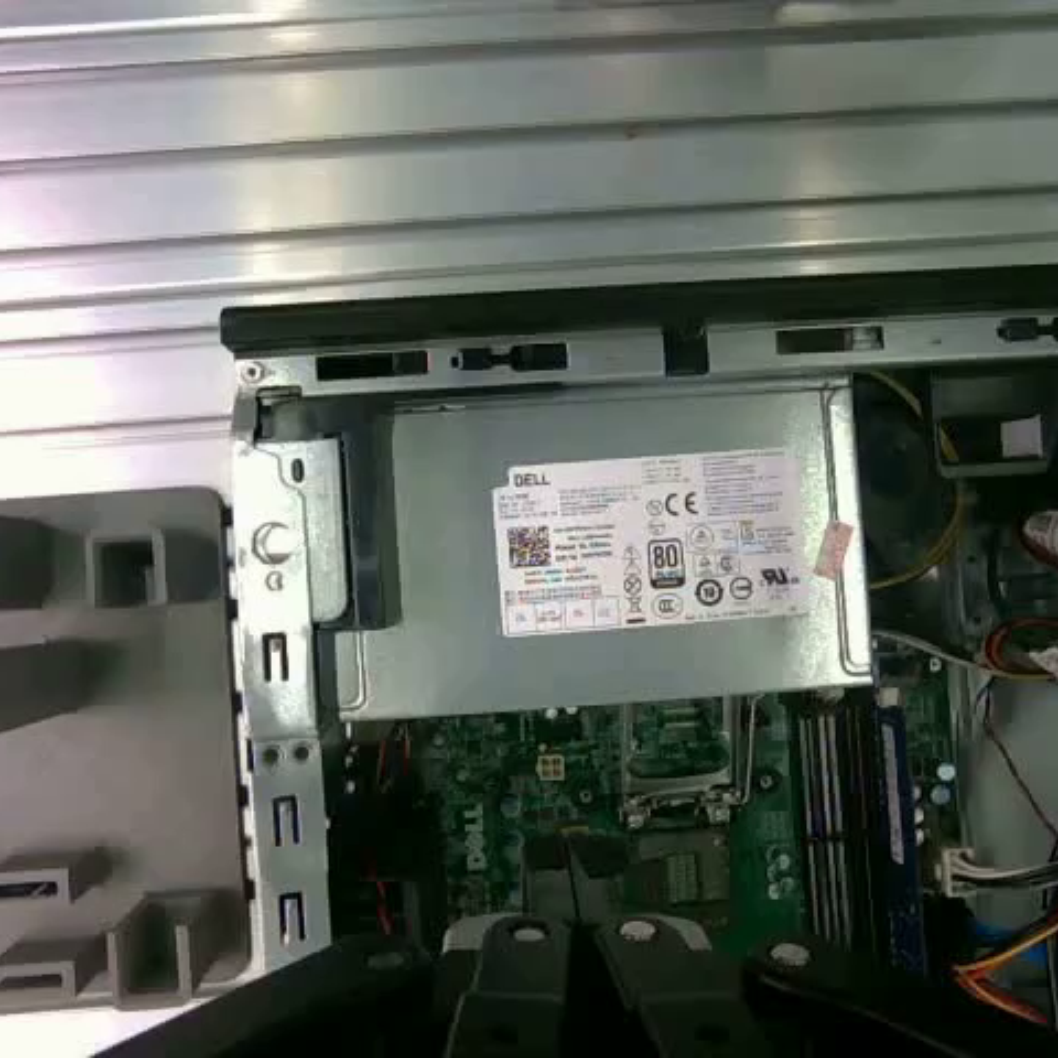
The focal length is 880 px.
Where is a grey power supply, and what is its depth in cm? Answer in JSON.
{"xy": [618, 554], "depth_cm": 22.0}
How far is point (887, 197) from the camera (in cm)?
38.5
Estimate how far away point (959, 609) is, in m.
0.363
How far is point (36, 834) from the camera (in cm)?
35.9
